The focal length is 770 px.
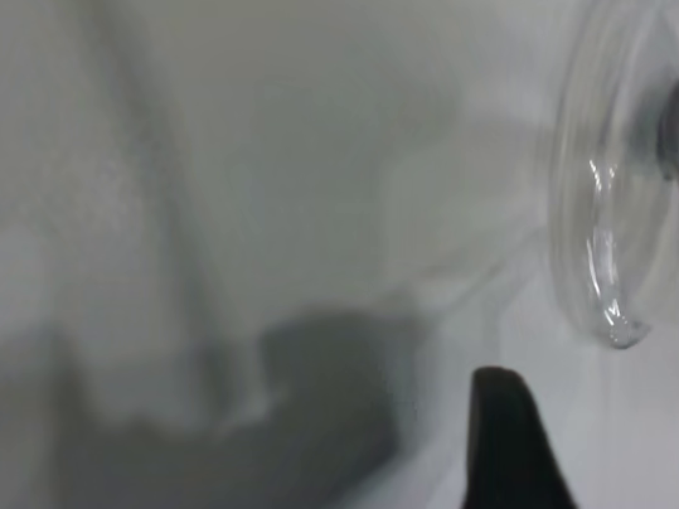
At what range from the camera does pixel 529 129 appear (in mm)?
155

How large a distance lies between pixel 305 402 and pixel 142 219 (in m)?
0.042

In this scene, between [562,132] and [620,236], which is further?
[620,236]

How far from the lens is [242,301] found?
0.097 m

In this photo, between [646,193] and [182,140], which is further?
[646,193]

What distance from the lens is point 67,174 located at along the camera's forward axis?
7.5 cm

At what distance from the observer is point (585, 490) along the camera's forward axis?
0.217 m

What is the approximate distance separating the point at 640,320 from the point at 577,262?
0.059 metres

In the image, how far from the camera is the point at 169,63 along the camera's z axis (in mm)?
83

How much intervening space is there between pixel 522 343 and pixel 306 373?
7.3 cm

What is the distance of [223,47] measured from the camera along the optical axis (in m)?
0.088

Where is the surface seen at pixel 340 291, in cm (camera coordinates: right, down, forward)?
(0.0, 0.5, 11.3)

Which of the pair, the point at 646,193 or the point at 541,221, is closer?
the point at 541,221

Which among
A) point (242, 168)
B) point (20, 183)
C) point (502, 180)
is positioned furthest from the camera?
point (502, 180)

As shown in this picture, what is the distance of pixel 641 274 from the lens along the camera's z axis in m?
0.225

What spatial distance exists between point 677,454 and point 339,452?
0.222 m

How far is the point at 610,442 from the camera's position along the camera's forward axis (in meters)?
0.229

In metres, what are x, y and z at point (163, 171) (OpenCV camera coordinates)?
(-0.019, -0.009, 0.084)

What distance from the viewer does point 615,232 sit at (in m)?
0.203

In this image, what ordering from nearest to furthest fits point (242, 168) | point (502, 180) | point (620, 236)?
point (242, 168) → point (502, 180) → point (620, 236)

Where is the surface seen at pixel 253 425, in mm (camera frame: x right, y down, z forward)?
(-11, 23, 104)

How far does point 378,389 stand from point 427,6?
0.202 feet

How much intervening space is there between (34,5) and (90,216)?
2.0 centimetres
